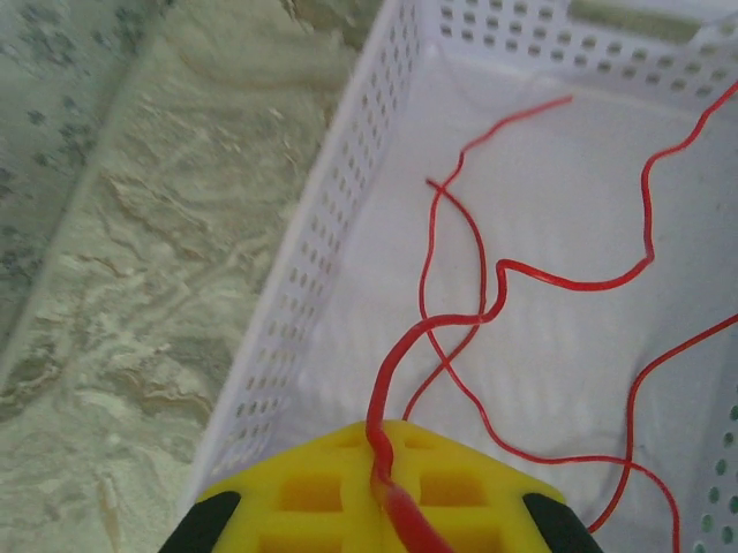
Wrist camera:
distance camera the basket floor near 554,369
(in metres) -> Depth: 0.272 m.
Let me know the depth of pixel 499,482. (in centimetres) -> Maybe 6.6 cm.
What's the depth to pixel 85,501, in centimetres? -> Maybe 29.8 cm.
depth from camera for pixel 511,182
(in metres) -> I'd estimate 0.296 m.
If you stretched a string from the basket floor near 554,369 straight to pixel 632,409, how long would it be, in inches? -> Around 1.9 in, point to point.
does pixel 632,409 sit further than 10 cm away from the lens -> Yes
